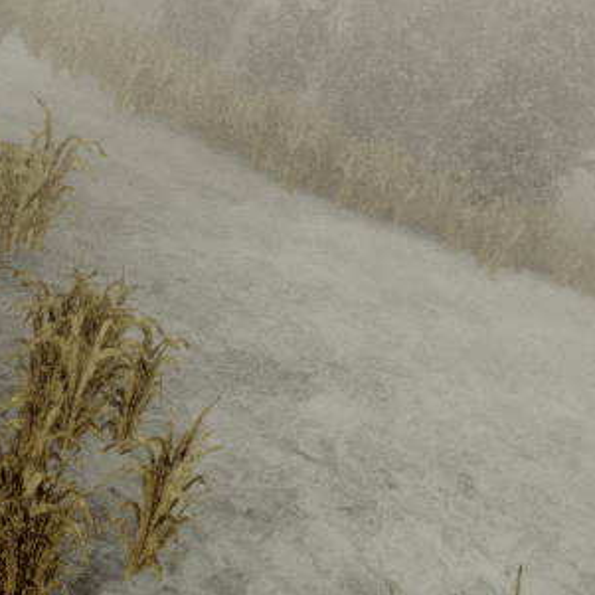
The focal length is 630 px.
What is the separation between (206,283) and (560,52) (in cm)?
1561

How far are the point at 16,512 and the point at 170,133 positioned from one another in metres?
15.0

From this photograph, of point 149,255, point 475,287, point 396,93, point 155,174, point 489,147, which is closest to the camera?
point 149,255

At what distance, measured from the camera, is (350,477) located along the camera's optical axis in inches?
271

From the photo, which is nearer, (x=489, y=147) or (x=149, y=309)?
(x=149, y=309)

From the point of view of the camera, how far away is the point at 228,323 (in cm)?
916

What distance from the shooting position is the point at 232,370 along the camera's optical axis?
26.5 feet

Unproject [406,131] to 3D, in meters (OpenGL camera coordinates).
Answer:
(4.44, 6.51, -25.26)

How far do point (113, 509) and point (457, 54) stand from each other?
74.5 feet

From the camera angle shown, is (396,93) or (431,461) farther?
(396,93)

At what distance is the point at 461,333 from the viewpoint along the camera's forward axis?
12.1m

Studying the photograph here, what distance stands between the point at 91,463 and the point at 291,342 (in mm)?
3906

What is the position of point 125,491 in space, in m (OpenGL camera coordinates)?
(-1.46, -1.71, -5.70)

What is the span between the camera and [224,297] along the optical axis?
9.87 m

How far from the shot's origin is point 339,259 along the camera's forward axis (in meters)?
13.3

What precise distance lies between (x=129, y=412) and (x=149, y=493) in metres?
1.64

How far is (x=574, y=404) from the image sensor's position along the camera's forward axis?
1085 cm

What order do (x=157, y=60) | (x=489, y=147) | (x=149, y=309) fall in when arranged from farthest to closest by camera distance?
(x=489, y=147) > (x=157, y=60) > (x=149, y=309)

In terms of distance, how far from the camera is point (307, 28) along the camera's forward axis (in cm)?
2220

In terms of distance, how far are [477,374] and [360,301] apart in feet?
8.38

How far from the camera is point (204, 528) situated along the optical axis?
5.57m

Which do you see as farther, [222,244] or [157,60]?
[157,60]

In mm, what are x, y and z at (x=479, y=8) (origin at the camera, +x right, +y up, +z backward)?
(6996, 10859, -24041)
